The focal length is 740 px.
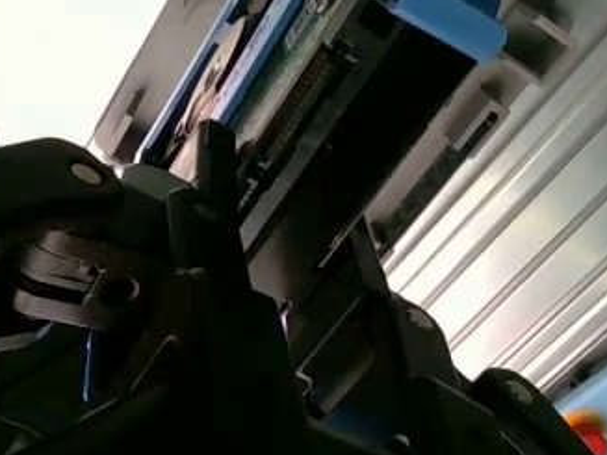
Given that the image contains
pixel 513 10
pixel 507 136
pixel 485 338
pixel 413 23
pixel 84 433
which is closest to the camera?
pixel 84 433

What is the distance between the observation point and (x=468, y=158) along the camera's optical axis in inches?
17.74

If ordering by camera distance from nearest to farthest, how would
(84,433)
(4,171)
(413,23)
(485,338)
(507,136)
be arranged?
(84,433) < (4,171) < (413,23) < (507,136) < (485,338)

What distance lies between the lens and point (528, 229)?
1.679ft

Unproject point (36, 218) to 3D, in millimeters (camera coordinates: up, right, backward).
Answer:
(1, -36, -95)

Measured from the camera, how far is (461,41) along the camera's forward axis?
0.401 ft

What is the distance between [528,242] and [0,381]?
4.153 ft

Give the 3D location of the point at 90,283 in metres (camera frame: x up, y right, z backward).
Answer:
(-0.008, -0.032, -0.107)

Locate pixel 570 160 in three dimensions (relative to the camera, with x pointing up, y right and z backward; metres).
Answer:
(0.042, 0.168, -0.490)

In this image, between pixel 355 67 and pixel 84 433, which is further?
pixel 355 67

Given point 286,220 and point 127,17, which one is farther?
point 127,17

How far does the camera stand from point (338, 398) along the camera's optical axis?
124mm

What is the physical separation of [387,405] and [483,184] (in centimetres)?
40.0

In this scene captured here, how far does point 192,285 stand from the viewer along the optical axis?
0.096 metres

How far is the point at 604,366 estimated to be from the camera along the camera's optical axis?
1.787 ft

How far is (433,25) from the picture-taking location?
0.121 meters

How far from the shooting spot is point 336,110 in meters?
0.129

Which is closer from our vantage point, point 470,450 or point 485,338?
point 470,450

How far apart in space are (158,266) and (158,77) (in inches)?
13.80

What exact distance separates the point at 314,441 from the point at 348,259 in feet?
0.186

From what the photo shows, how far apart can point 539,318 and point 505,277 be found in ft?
0.146

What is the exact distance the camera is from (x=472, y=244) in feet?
1.690
